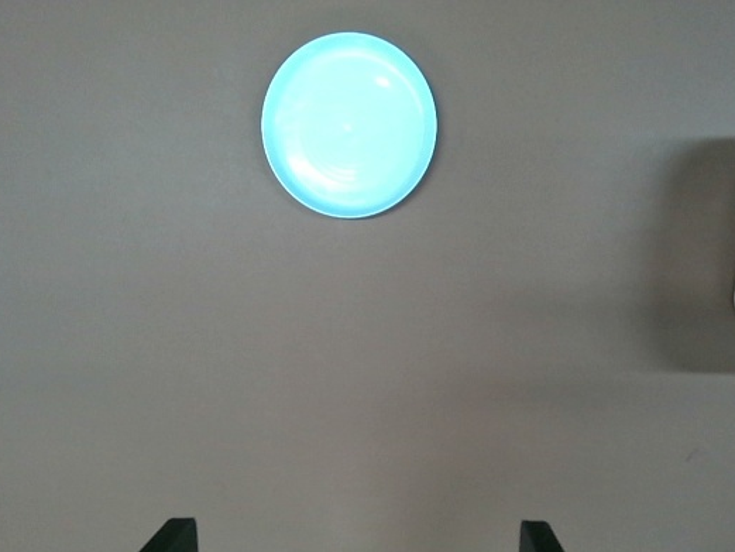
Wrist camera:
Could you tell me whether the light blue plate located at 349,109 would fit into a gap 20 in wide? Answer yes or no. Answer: yes
